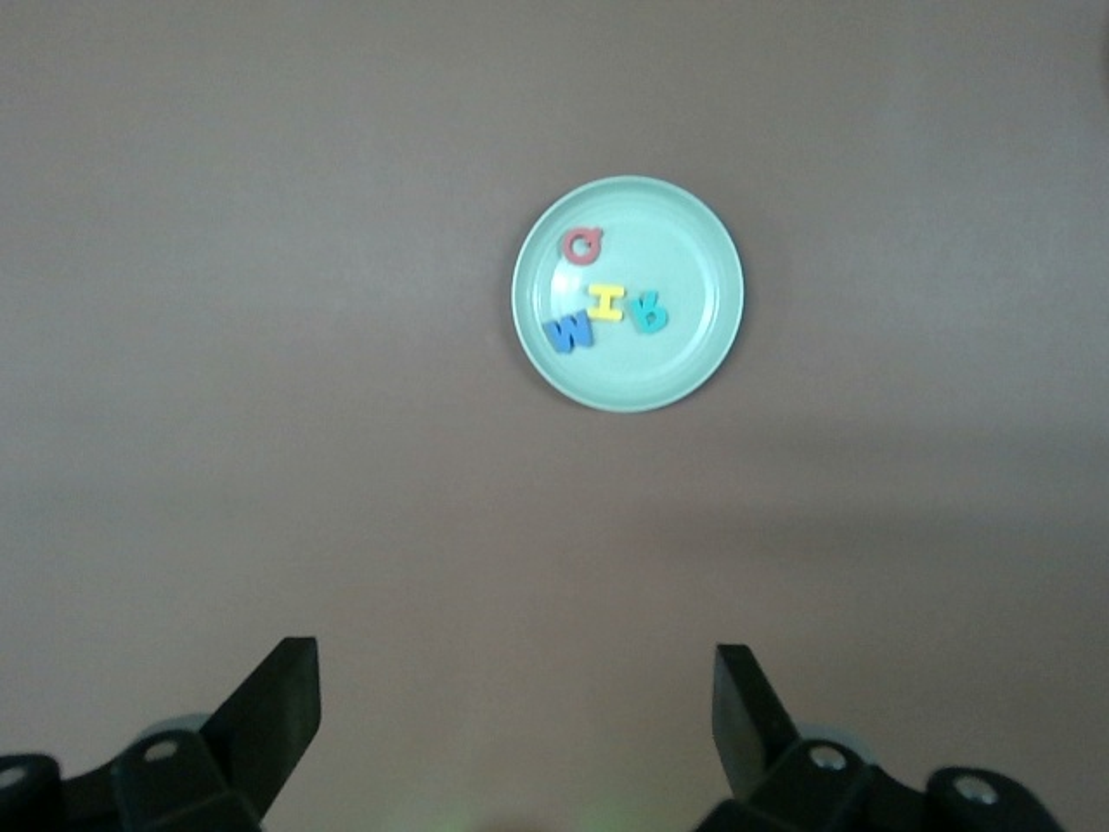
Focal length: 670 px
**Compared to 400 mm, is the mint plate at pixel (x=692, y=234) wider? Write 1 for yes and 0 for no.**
0

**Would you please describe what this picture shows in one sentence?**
A mint-green plate holding four colourful letter pieces rests on a plain greyish-brown surface, with two black gripper fingers visible at the bottom edge.

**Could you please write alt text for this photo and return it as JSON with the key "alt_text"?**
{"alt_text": "Wrist-camera view of a mint-green plate with red, yellow, blue and teal letter pieces on a plain surface, with black gripper fingers below."}

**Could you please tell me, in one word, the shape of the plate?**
Round

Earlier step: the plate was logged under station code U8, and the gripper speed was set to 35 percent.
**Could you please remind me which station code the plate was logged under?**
The plate was logged under station code U8.

